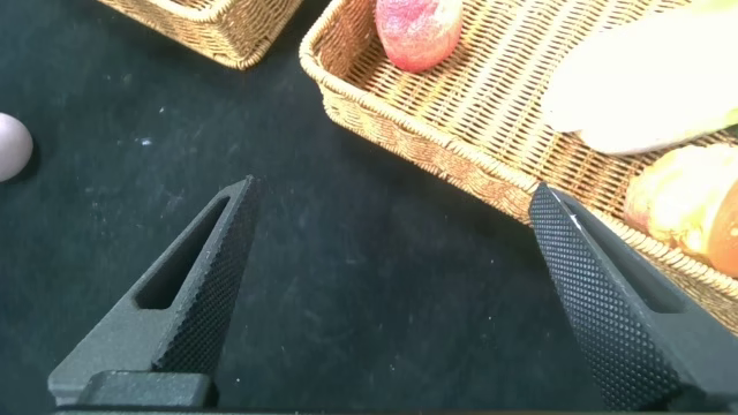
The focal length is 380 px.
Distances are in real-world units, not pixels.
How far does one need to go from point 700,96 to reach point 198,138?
37.1cm

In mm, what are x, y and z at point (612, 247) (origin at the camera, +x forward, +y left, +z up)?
(94, -62, -9)

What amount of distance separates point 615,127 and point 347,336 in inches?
8.84

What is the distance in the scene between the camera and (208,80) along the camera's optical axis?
36.3cm

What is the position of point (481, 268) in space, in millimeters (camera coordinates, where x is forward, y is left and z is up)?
(273, -84, -41)

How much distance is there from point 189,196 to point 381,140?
0.581 feet

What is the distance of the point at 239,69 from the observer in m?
0.361

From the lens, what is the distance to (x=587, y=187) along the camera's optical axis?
0.890 feet

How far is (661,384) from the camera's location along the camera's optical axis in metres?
0.069

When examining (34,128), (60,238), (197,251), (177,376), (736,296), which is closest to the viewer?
(177,376)

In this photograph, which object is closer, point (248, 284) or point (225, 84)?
point (248, 284)

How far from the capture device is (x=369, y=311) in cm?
27.8

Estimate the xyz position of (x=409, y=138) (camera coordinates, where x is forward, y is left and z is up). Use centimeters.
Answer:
(26.7, -3.1, 5.2)

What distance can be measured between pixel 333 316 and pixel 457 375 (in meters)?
0.097

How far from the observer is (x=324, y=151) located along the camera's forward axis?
0.321 m

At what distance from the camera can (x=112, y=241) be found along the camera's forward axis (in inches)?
13.04

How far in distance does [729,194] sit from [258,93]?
0.342 metres

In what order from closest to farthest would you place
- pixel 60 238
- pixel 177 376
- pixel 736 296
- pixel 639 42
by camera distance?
pixel 177 376, pixel 736 296, pixel 639 42, pixel 60 238

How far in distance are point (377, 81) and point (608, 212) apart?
207 mm

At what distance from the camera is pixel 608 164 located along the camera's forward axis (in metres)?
0.273

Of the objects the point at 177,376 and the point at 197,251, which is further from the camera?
the point at 197,251

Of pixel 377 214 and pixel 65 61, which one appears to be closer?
pixel 377 214

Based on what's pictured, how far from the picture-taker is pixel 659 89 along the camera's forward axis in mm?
214
